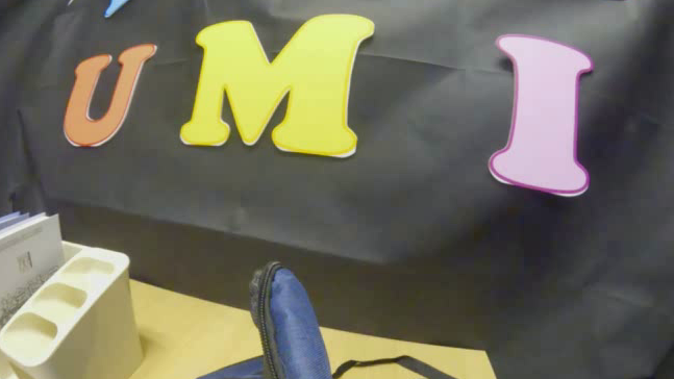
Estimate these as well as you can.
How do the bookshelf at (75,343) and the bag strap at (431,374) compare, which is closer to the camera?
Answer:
the bookshelf
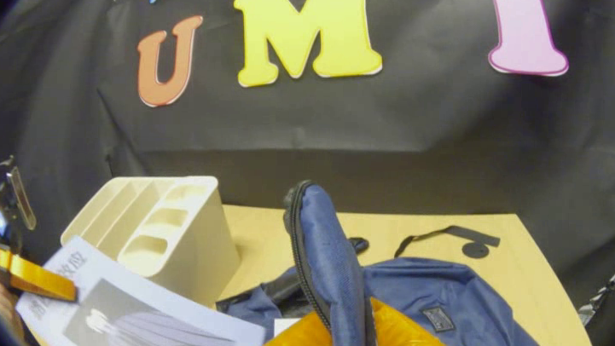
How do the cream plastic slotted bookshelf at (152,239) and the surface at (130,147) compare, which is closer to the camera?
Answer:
the cream plastic slotted bookshelf at (152,239)
